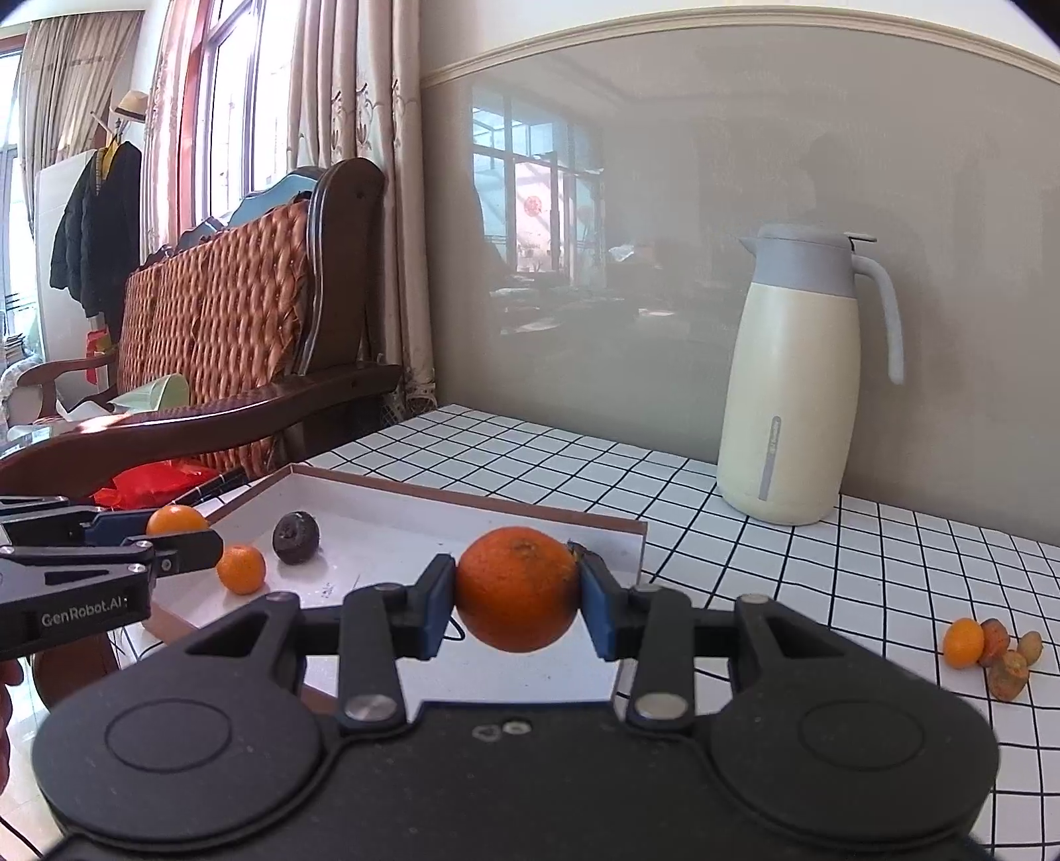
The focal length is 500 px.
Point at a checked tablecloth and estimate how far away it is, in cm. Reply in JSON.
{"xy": [827, 583], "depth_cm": 33.2}
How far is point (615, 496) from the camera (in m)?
0.49
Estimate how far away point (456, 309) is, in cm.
75.9
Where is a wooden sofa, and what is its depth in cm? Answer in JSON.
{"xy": [219, 345], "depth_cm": 83.0}
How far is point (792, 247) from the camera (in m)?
0.35
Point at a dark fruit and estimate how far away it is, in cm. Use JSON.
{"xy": [297, 528], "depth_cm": 36.9}
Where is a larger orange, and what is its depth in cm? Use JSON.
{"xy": [519, 589], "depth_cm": 12.3}
